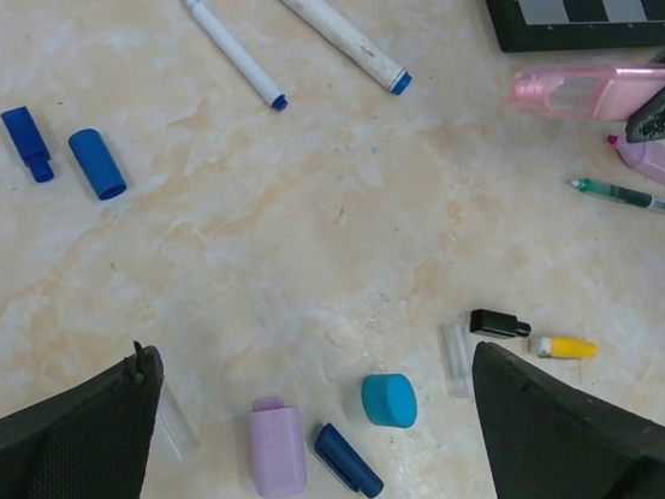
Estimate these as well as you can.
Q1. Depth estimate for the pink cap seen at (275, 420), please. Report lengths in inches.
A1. 9.3 inches

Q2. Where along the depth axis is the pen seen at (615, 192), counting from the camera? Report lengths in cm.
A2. 33.9 centimeters

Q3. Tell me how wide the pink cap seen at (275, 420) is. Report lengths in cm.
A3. 2.4 centimeters

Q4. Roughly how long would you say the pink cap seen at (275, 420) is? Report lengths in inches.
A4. 1.8 inches

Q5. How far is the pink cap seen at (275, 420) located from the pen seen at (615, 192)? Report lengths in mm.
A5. 266 millimeters

